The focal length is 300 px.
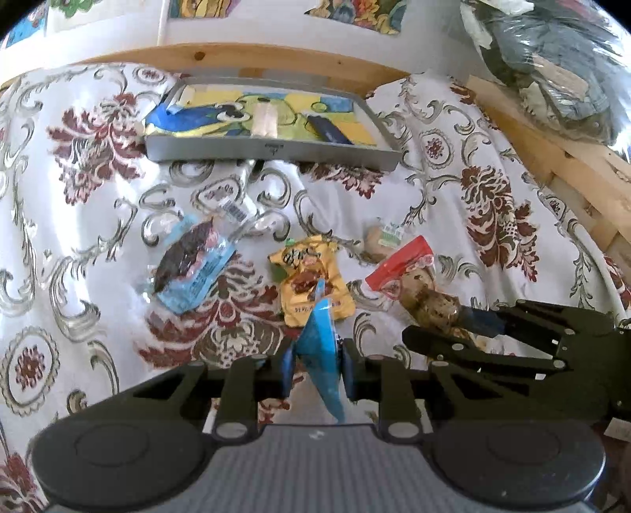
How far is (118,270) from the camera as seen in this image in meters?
0.236

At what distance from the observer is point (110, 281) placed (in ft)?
0.739

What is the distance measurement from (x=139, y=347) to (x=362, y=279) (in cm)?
22.5

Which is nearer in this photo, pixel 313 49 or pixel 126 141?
pixel 126 141

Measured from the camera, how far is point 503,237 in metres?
0.310

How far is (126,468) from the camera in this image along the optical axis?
0.039m

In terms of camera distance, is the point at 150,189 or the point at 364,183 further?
the point at 364,183

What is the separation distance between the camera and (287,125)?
0.427 meters

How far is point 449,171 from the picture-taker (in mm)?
406

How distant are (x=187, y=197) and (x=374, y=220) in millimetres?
223

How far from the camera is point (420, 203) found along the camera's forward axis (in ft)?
1.246

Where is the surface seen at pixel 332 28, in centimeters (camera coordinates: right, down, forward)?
(3.1, -55.0, 48.3)

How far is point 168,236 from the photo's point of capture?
0.258 meters

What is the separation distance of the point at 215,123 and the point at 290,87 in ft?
0.649

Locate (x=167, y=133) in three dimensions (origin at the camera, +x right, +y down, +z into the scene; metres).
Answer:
(-0.201, -0.187, 0.320)

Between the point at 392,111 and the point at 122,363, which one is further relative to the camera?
the point at 392,111

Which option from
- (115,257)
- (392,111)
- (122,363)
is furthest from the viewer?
(392,111)

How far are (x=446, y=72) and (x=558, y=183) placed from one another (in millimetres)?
442

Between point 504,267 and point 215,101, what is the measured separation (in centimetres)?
52.5

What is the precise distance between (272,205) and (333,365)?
22.1cm

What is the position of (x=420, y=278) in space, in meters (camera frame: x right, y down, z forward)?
(0.076, 0.003, 0.208)

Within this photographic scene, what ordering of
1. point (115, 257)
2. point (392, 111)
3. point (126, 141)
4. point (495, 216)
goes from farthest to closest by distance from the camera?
point (392, 111), point (495, 216), point (126, 141), point (115, 257)

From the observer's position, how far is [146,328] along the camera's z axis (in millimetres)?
215
